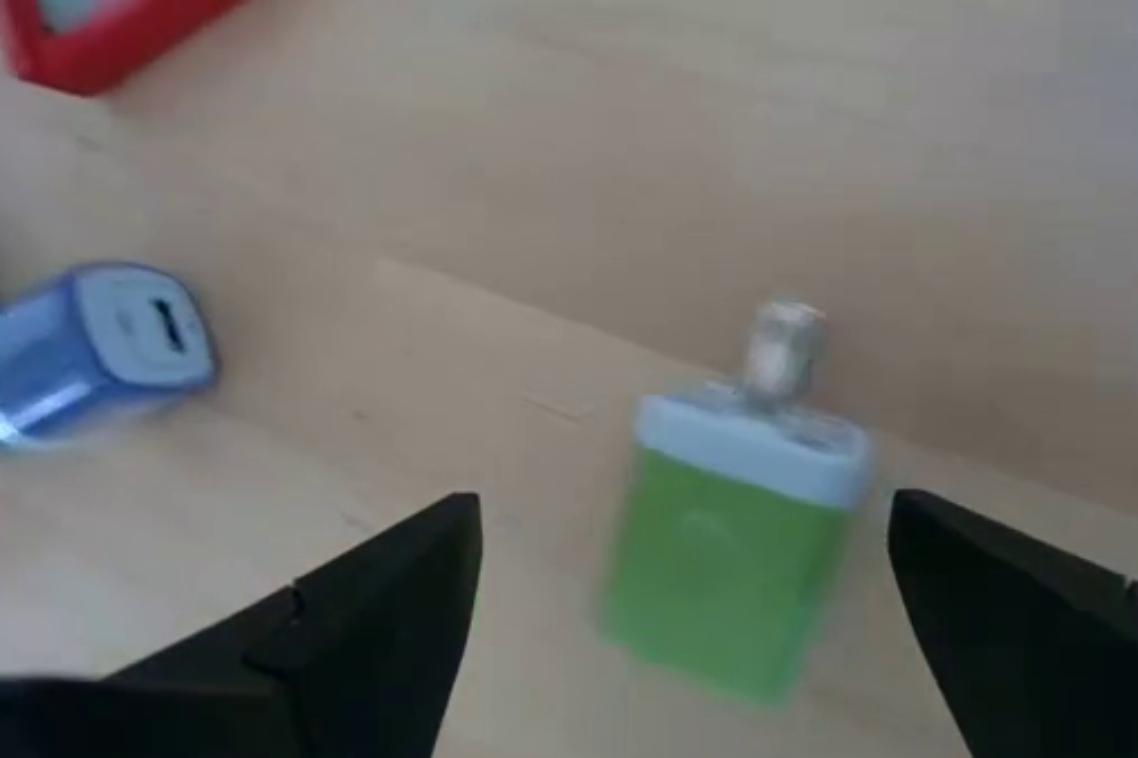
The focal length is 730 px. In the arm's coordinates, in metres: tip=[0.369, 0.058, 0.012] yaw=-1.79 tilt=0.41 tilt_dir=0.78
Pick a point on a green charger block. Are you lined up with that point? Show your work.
Green charger block: pixel (723, 546)
Going straight down, the gripper lands at: (697, 526)
Gap right in the picture ≈ 0.006 m
Gap up in the picture ≈ 0.000 m
Picture right, in the arm's axes = (cos(yaw), sin(yaw)) = (cos(-1.79), sin(-1.79)) = (-0.217, -0.976)
Picture up, in the arm's axes = (-sin(yaw), cos(yaw)) = (0.976, -0.217)
Move = gap right × picture right + gap up × picture up = 0.006 × (-0.217, -0.976) + 0.000 × (0.976, -0.217) = (-0.001, -0.006) m
New position = tip + move = (0.369, 0.058) + (-0.001, -0.006) = (0.368, 0.052) m
Length of the move = √((-0.001)² + (-0.006)²) = 0.006 m
Lined up (within 0.02 m)? 0.006 < 0.02, so yes
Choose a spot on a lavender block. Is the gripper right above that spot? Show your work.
Lavender block: pixel (86, 353)
Going straight down, the gripper lands at: (697, 526)
Gap right in the picture ≈ -0.120 m
Gap up in the picture ≈ 0.023 m
Picture right, in the arm's axes = (cos(yaw), sin(yaw)) = (cos(-1.79), sin(-1.79)) = (-0.217, -0.976)
Picture up, in the arm's axes = (-sin(yaw), cos(yaw)) = (0.976, -0.217)
Move = gap right × picture right + gap up × picture up = -0.120 × (-0.217, -0.976) + 0.023 × (0.976, -0.217) = (0.048, 0.112) m
New position = tip + move = (0.369, 0.058) + (0.048, 0.112) = (0.417, 0.170) m
Length of the move = √(0.048² + 0.112²) = 0.122 m
Lined up (within 0.02 m)? 0.122 ≥ 0.02, so no
